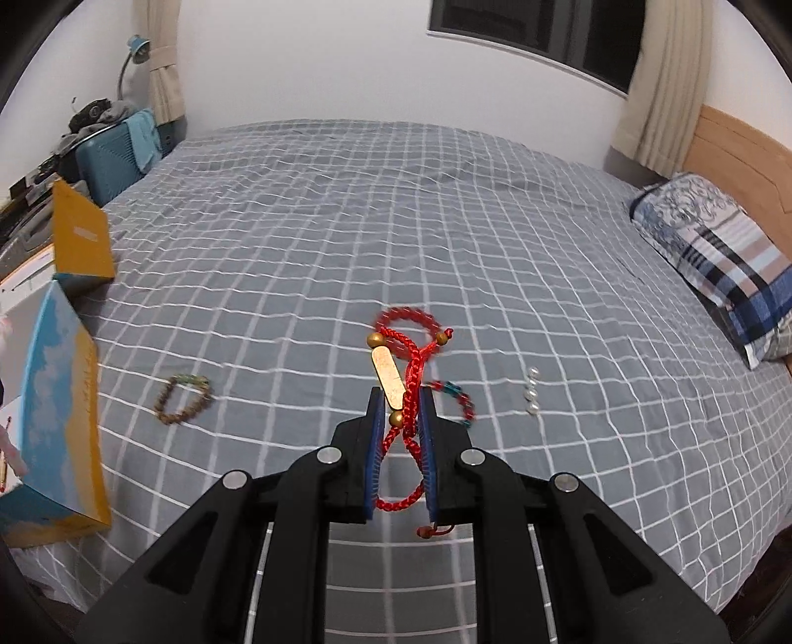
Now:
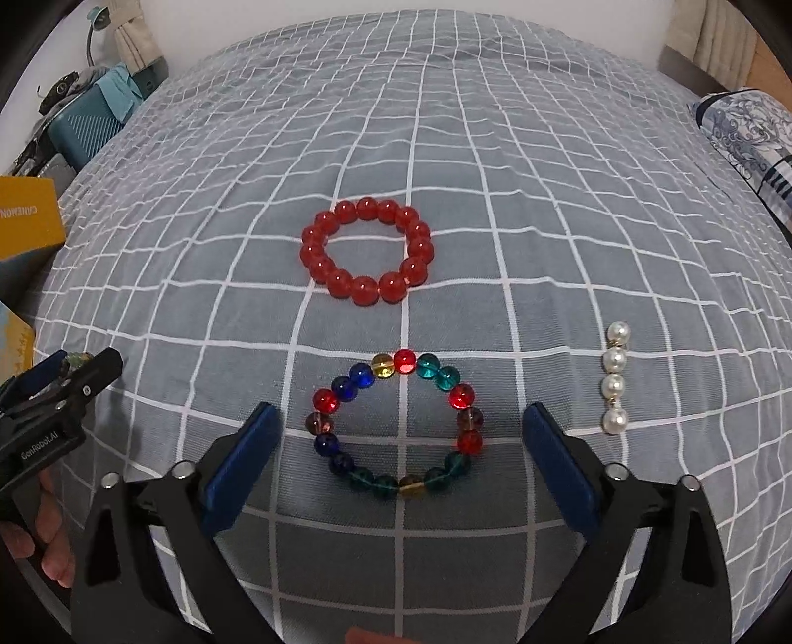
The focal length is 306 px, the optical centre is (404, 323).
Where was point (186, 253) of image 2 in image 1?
[291, 323]
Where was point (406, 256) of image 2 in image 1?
[429, 339]
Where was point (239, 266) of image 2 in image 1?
[338, 336]
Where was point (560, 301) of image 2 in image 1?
[503, 360]
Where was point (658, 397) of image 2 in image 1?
[559, 401]
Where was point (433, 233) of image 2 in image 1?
[442, 328]
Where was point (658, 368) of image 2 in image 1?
[558, 389]
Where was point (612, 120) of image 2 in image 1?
[552, 235]
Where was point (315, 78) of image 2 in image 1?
[334, 188]
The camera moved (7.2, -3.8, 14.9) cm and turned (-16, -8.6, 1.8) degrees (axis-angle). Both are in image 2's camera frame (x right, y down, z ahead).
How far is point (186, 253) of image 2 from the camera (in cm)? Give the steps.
Same point in image 1: (291, 323)
Lens distortion: too large to triangulate
Depth ≈ 16.3 cm
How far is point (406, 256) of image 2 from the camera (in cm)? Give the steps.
Same point in image 1: (429, 339)
Lens distortion: small
Without the rotation = (429, 339) rotated by (16, 8.6, -1.8) degrees = (477, 250)
Disparity in x = 477 - 406 = 71 px
Pixels from centre = 477 - 404 = 73 px
Depth = (focal length × move right - pixels from centre × move ahead) / disparity = (306 × 7.2 - 73 × 14.9) / 71 = (2203.2 - 1087.7) / 71 = 1115.5 / 71 = 15.7 cm
